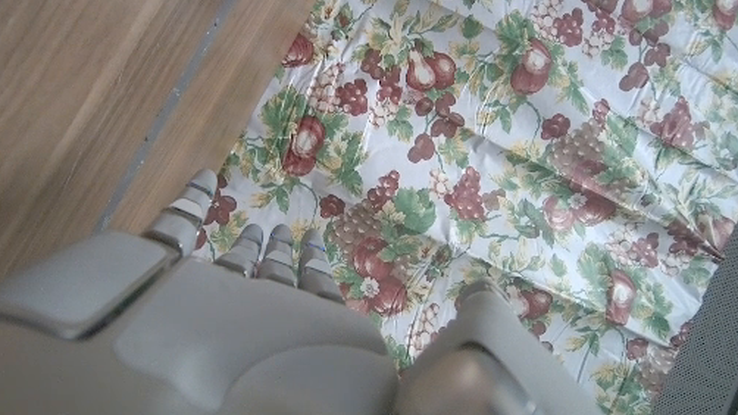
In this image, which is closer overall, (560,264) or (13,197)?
(13,197)

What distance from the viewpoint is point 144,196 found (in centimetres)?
29.7

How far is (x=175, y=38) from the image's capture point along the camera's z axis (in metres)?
0.220

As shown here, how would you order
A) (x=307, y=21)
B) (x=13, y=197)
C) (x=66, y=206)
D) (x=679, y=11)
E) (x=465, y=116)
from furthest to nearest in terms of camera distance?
(x=679, y=11)
(x=465, y=116)
(x=307, y=21)
(x=66, y=206)
(x=13, y=197)

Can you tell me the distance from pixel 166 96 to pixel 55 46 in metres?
0.113

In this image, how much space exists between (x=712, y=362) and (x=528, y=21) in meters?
0.686

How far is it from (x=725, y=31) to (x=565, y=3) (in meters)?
0.314

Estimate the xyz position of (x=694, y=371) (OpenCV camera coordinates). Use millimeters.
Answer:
(606, 285, 684)

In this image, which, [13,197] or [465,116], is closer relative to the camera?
[13,197]

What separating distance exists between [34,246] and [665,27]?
93.8cm

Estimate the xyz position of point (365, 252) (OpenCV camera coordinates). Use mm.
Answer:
(-10, 72, 571)

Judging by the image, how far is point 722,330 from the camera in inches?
26.86

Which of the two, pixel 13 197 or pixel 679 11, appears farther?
pixel 679 11

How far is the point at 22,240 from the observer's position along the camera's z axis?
174 millimetres

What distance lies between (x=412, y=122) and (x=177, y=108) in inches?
15.46

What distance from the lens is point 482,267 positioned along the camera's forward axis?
1.911 feet

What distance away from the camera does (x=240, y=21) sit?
305 millimetres

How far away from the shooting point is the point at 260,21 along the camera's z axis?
1.167 ft

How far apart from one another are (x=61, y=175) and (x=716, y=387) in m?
1.096

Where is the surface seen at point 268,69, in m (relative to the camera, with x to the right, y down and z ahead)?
(-0.151, -0.188, 0.470)

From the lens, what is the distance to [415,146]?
1.897ft

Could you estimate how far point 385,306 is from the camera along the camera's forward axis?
57.0 centimetres

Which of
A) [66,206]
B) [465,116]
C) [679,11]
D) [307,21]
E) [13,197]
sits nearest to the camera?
[13,197]
